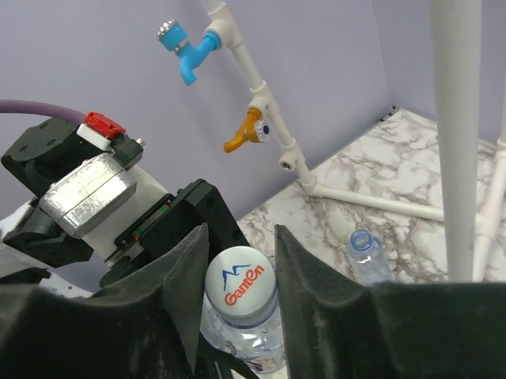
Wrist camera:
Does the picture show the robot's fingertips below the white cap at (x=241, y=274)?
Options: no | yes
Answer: no
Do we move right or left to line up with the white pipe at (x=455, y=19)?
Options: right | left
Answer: right
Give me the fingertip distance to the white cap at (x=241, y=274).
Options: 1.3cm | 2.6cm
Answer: 2.6cm
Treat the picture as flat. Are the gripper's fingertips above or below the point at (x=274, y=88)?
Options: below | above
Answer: below
